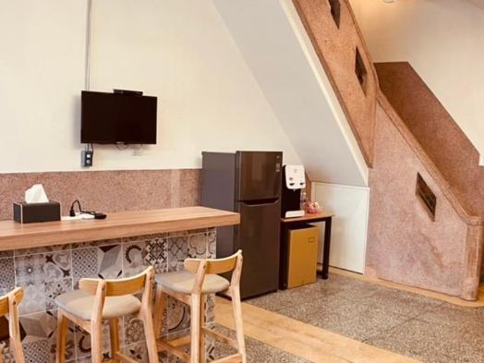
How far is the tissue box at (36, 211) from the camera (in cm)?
295.5
